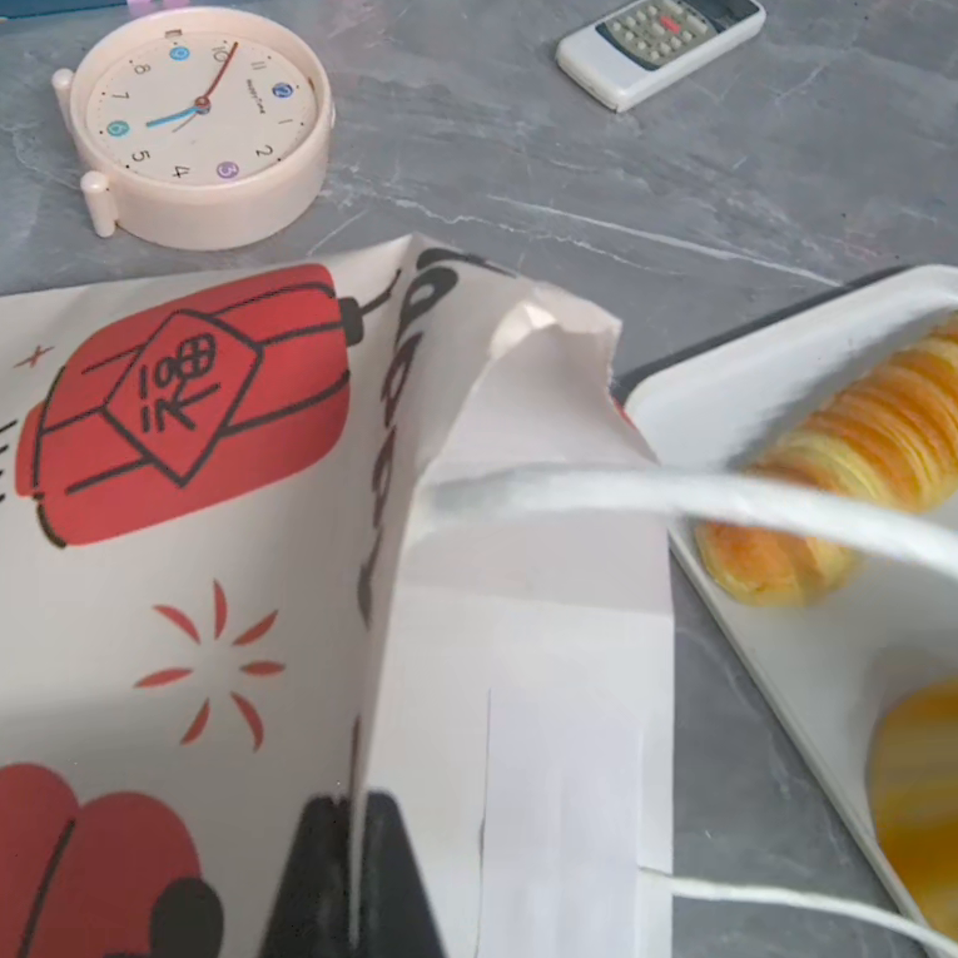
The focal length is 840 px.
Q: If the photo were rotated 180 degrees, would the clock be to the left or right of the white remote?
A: right
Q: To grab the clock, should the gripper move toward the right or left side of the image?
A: left
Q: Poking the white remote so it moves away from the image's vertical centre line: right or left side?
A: left
